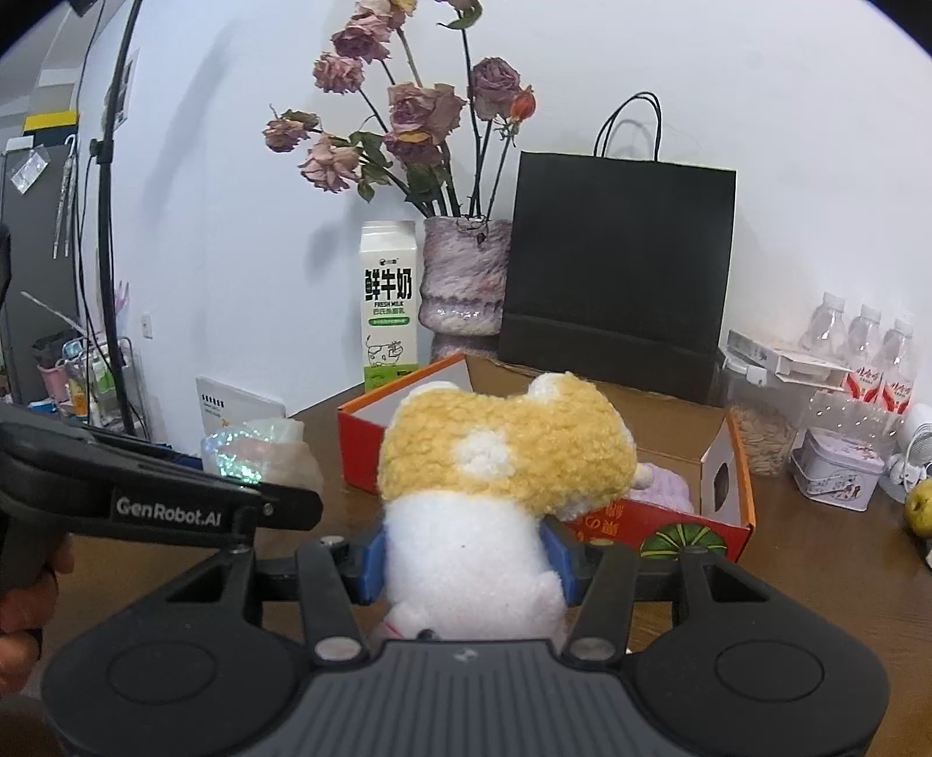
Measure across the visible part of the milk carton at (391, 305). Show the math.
True size ≈ 6.9 cm
Edge pixels: (361, 306), (417, 305)
Size in pixels = √((417 − 361)² + (306 − 305)²) = 56 px
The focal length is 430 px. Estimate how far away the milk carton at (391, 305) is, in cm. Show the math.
Depth = focal length × true size / size in pixels = 430 × 6.9 / 56 = 53.0 cm
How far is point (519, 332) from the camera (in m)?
0.492
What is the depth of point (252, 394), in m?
0.948
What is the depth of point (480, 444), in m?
0.128
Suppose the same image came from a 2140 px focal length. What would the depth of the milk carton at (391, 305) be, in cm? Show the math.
Depth = focal length × true size / size in pixels = 2140 × 6.9 / 56 = 263.7 cm
